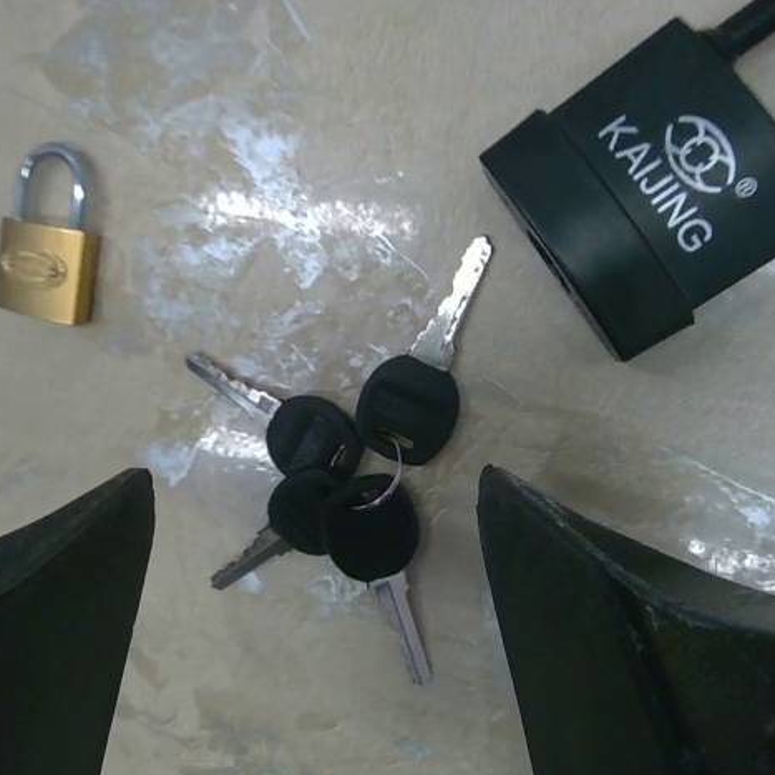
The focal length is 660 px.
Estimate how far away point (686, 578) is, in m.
0.084
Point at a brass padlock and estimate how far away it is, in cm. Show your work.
Location: (47, 263)
Edge pixels: (40, 317), (62, 143)
Apparent span = √((62 - 40)² + (317 - 143)²) = 175 px
Physical span ≈ 5.8 cm
Depth = focal length · physical span / apparent span = 660 · 5.8 / 175 = 21.9 cm
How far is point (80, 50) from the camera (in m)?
0.213
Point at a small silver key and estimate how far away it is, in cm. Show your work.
Location: (390, 589)
Edge pixels: (387, 579), (431, 677)
Apparent span = √((431 - 387)² + (677 - 579)²) = 107 px
Physical span ≈ 3.2 cm
Depth = focal length · physical span / apparent span = 660 · 3.2 / 107 = 19.7 cm
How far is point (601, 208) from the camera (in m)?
0.133
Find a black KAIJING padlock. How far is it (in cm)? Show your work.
Location: (659, 186)
Edge pixels: (633, 50), (772, 257)
Apparent span = √((772 - 633)² + (257 - 50)²) = 249 px
Physical span ≈ 5.1 cm
Depth = focal length · physical span / apparent span = 660 · 5.1 / 249 = 13.5 cm
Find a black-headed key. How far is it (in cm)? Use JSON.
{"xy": [370, 531], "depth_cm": 17.7}
